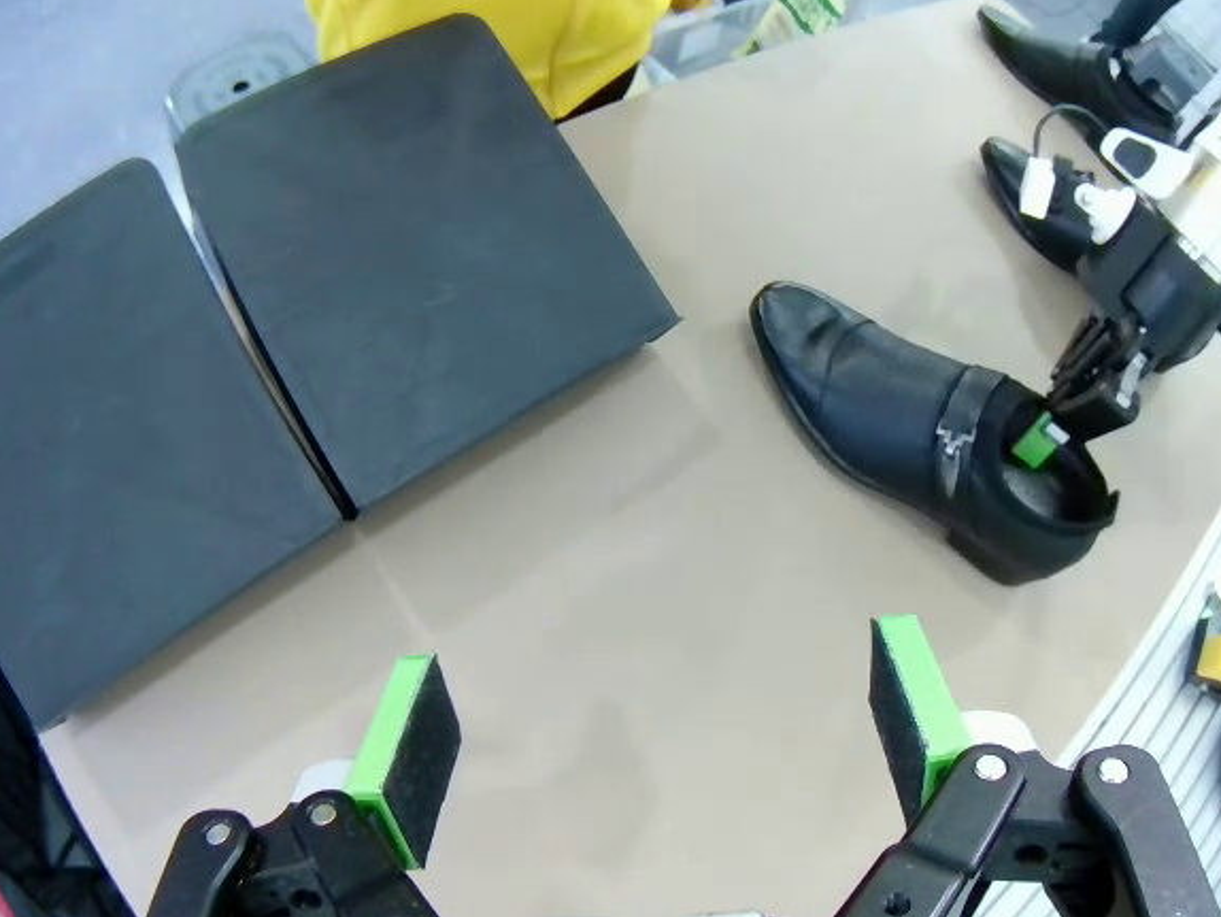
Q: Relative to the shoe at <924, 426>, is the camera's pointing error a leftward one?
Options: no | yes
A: yes
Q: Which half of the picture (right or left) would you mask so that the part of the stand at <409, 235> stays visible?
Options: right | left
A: right
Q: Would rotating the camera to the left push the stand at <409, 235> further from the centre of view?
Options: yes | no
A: no
